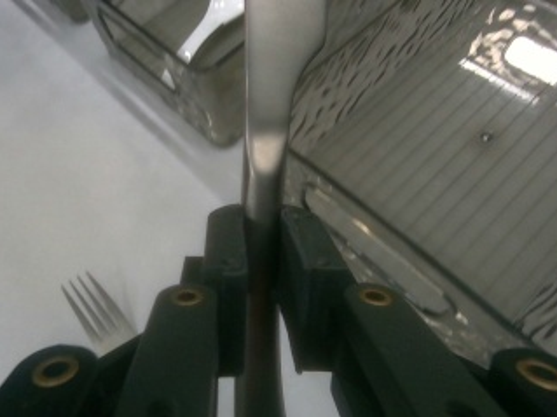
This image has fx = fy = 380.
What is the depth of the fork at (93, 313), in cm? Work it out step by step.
True span: about 2.3 cm
Edges: (80, 322), (112, 301)
Apparent span = sqrt((112 - 80)^2 + (322 - 301)^2) = 38 px
Distance = focal length * true span / apparent span = 380 * 2.3 / 38 = 23.0 cm
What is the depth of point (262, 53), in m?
0.078
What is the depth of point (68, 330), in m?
0.229
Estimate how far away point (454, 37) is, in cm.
27.9
